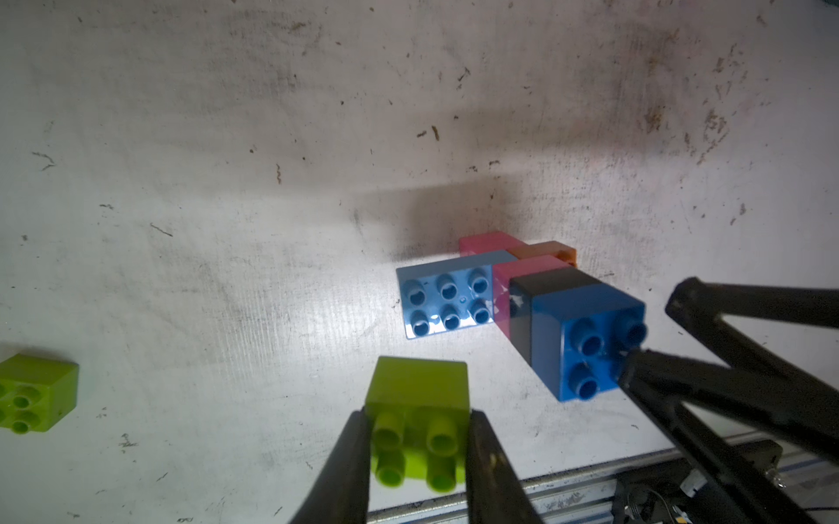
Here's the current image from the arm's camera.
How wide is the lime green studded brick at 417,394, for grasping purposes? 2.9 cm
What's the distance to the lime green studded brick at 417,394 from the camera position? 9.0 cm
